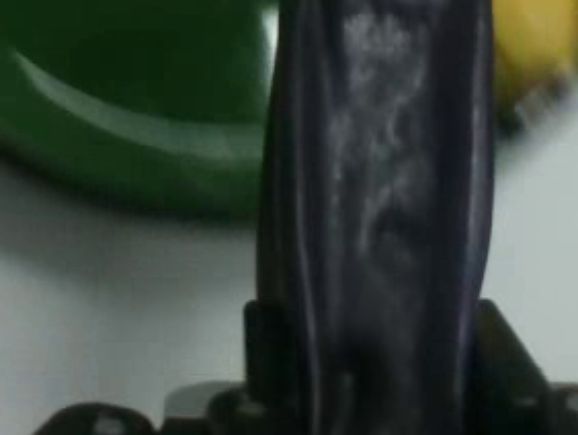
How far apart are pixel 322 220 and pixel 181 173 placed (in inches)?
5.53

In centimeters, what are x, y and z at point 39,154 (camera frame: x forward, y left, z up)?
(28.7, 5.8, 1.5)

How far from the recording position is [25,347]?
290 mm

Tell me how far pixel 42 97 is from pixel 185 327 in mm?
68

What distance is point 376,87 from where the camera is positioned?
17.1cm

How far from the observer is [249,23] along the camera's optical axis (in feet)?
1.074

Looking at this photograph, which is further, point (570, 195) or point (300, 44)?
point (570, 195)

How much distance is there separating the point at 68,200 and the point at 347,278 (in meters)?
0.152

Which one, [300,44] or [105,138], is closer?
[300,44]

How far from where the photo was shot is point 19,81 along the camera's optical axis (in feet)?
1.009

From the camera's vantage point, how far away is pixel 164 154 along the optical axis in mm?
306

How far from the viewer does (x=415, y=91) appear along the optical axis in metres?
0.172

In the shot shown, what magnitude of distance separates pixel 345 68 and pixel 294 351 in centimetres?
3.9

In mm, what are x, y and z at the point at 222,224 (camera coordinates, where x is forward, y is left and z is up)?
(305, 16, -2)

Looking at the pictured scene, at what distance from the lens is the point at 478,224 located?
17.0 centimetres

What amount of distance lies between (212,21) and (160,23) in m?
0.014

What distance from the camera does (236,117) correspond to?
1.042 feet

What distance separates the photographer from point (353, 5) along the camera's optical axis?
0.173m

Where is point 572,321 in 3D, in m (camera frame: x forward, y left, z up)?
(0.319, -0.070, -0.025)

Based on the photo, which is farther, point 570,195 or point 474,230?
point 570,195

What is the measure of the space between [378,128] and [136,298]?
14.2 cm
